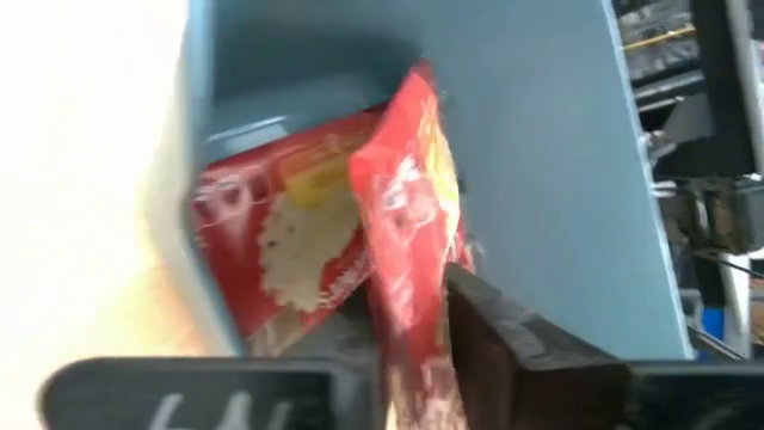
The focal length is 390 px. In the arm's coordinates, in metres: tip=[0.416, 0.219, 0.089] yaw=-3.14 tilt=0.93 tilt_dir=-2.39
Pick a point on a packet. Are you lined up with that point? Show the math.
Packet: pixel (279, 234)
Where the gripper would land if it went straight down: (270, 294)
Gap right in the picture: about -0.019 m (measured parallel to the ground, though from here the point appears right of the landing spot)
Gap up in the picture: about 0.019 m
Picture right, in the arm's axes = (cos(yaw), sin(yaw)) = (cos(-3.14), sin(-3.14)) = (-1.000, -0.002)
Picture up, in the arm's axes = (-sin(yaw), cos(yaw)) = (0.002, -1.000)
Move = gap right * picture right + gap up * picture up = -0.019 * (-1.000, -0.002) + 0.019 * (0.002, -1.000) = (0.019, -0.019) m
New position = tip + move = (0.416, 0.219) + (0.019, -0.019) = (0.435, 0.200) m
Length of the move = sqrt(0.019^2 + (-0.019)^2) = 0.027 m
Lined up (within 0.02 m)? 0.027 >= 0.02, so no
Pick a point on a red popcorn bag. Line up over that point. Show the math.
Red popcorn bag: pixel (401, 165)
Where the gripper would land if it went straight down: (270, 294)
Gap right in the picture: about -0.025 m (measured parallel to the ground, though from here the point appears right of the landing spot)
Gap up in the picture: about 0.025 m
Picture right, in the arm's axes = (cos(yaw), sin(yaw)) = (cos(-3.14), sin(-3.14)) = (-1.000, -0.002)
Picture up, in the arm's axes = (-sin(yaw), cos(yaw)) = (0.002, -1.000)
Move = gap right * picture right + gap up * picture up = -0.025 * (-1.000, -0.002) + 0.025 * (0.002, -1.000) = (0.025, -0.025) m
New position = tip + move = (0.416, 0.219) + (0.025, -0.025) = (0.441, 0.194) m
Length of the move = sqrt(0.025^2 + (-0.025)^2) = 0.035 m
Already lined up (within 0.02 m)? 0.035 >= 0.02, so no
